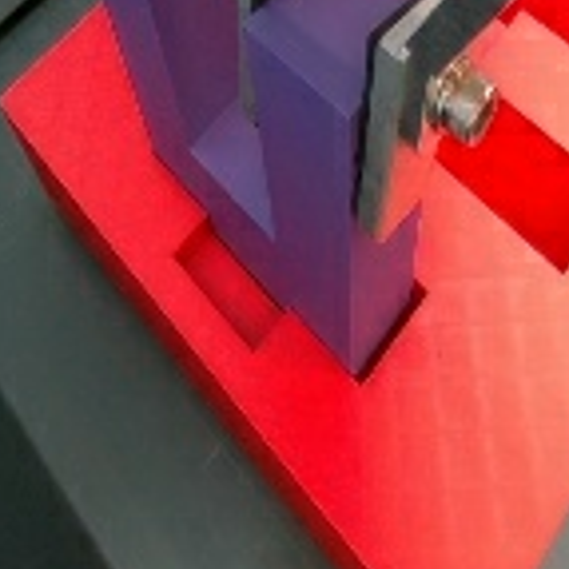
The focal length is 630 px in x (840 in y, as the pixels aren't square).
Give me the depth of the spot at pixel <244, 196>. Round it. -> 20 centimeters
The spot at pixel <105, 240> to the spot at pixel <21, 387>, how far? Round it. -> 7 centimeters
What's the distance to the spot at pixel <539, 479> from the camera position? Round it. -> 18 centimeters
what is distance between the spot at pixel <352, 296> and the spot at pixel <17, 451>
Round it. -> 15 centimeters
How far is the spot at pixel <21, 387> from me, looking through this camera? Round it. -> 26 centimeters
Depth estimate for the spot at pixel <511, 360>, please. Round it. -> 20 centimeters
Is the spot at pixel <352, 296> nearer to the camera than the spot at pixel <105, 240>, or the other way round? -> the spot at pixel <352, 296>
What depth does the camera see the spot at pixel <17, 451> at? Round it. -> 24 centimeters
